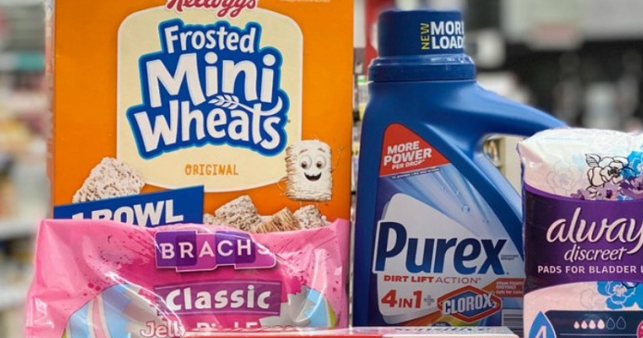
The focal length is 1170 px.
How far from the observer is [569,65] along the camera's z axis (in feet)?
38.0

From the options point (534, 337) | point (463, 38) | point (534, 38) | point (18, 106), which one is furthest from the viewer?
point (534, 38)

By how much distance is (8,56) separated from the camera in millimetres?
10428

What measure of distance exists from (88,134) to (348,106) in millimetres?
251

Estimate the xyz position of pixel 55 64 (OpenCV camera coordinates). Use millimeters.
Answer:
(-253, -99, 1125)

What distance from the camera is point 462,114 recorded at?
1.11 metres

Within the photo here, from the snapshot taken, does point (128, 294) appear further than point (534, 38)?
No

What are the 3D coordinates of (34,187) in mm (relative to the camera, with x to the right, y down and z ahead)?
(-1664, 108, 6872)

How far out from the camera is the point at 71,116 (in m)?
1.12

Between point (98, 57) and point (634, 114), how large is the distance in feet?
35.1

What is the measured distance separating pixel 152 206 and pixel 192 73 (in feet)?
0.44

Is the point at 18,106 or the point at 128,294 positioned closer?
the point at 128,294

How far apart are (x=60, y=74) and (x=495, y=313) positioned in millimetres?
471

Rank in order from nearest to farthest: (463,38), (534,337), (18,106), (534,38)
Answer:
1. (534,337)
2. (463,38)
3. (18,106)
4. (534,38)

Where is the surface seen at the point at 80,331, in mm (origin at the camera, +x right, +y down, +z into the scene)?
(-214, 145, 1048)

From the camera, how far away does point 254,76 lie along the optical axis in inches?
45.2

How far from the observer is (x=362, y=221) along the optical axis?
1127 mm

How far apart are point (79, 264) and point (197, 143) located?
165 millimetres

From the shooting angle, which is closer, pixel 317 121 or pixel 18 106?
pixel 317 121

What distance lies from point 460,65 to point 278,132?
0.19 metres

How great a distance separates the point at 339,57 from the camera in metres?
1.15

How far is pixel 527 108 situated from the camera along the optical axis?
1115mm

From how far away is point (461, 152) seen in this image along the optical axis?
110 cm
